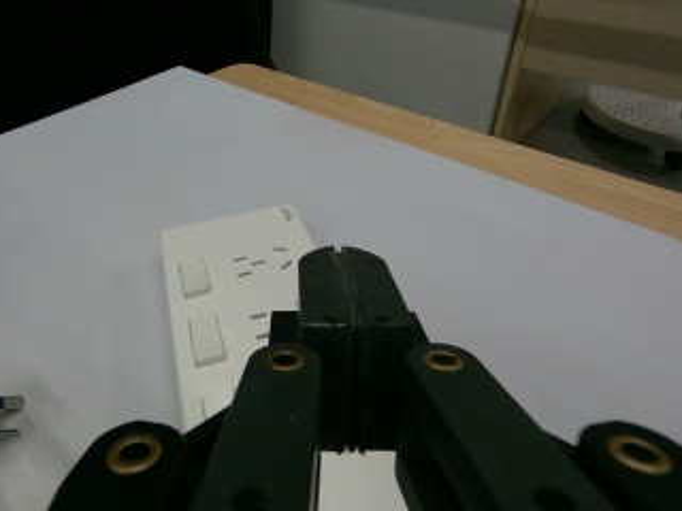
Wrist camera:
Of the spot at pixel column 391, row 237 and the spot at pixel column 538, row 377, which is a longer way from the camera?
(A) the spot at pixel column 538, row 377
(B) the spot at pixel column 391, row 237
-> B
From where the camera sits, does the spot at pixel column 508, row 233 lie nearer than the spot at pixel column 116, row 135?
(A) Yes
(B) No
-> A
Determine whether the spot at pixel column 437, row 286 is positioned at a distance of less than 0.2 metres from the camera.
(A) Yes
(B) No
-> B
